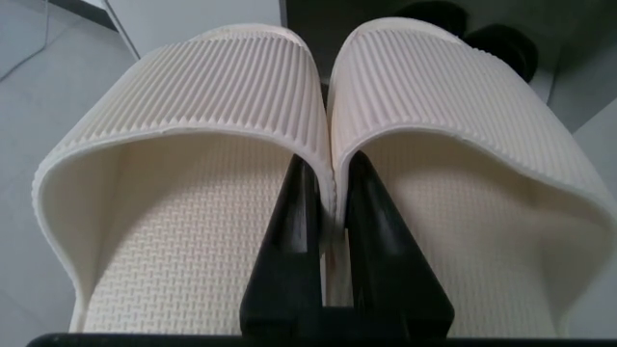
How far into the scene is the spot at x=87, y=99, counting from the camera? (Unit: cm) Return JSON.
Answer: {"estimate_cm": 90.2}
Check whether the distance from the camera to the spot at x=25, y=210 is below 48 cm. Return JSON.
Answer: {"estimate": false}
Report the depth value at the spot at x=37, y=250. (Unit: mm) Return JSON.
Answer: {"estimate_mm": 655}
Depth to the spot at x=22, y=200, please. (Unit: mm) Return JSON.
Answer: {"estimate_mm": 734}
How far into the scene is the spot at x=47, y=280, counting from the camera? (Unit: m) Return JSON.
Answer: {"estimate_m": 0.623}
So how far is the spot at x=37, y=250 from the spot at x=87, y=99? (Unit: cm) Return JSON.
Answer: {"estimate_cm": 45.2}
